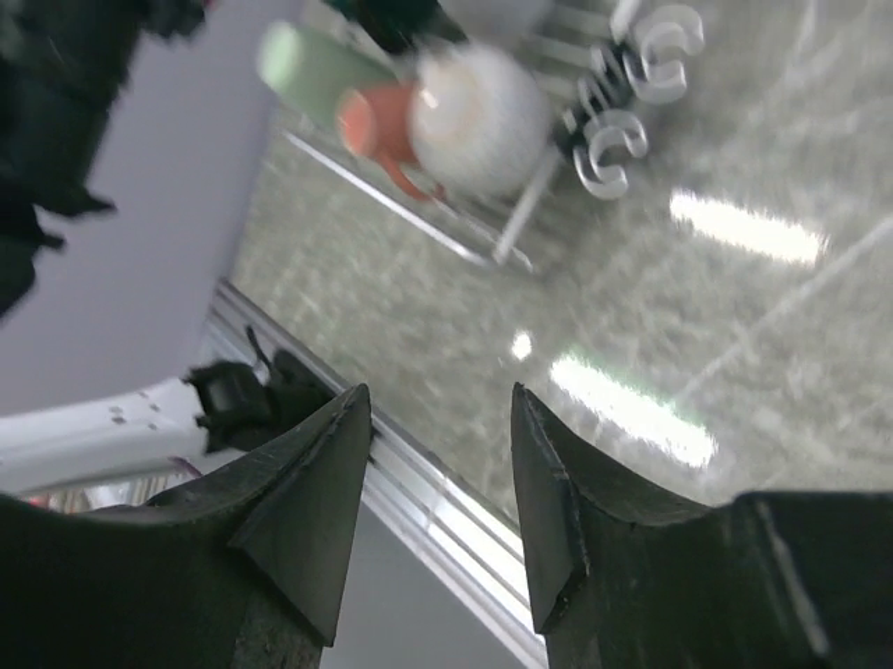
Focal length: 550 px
Query: Identify whether the pale green cup located at x=304, y=66 is left or right of the gripper in the image.
Result: left
